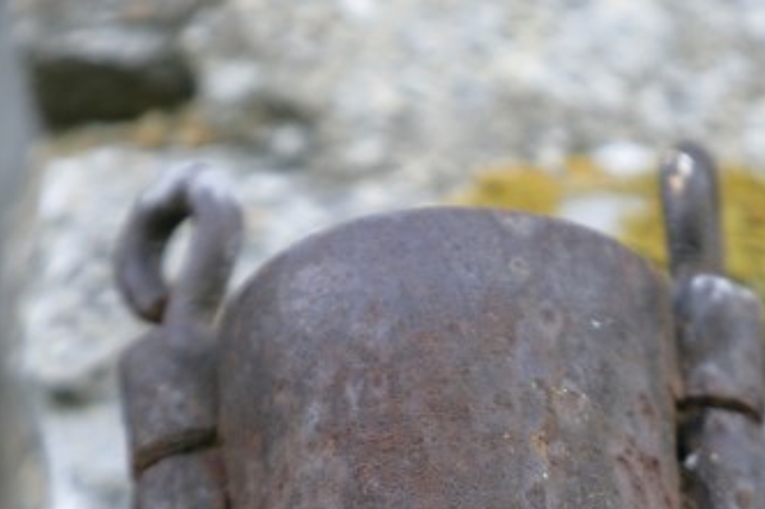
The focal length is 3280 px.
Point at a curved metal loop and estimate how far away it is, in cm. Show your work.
Location: (201, 252)
Edges: (155, 321), (206, 166)
Apparent span = sqrt((206 - 155)^2 + (321 - 166)^2) = 163 px
Actual span: about 2.7 cm
Distance = focal length * actual span / apparent span = 3280 * 2.7 / 163 = 54.3 cm
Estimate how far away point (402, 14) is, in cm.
65.8
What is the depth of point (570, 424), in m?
0.494
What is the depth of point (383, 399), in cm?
49.4
